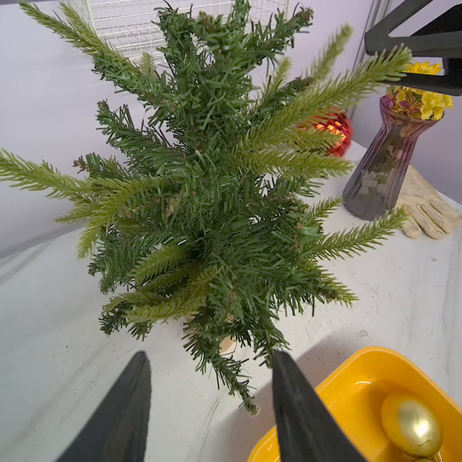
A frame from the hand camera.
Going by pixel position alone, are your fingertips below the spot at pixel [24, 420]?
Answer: no
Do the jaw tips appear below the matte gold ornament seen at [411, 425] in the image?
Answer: no
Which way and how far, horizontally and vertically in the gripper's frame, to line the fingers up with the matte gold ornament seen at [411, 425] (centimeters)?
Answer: 21.3 centimeters right, 24.9 centimeters down
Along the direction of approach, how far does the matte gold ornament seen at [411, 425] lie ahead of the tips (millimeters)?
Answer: around 110 millimeters
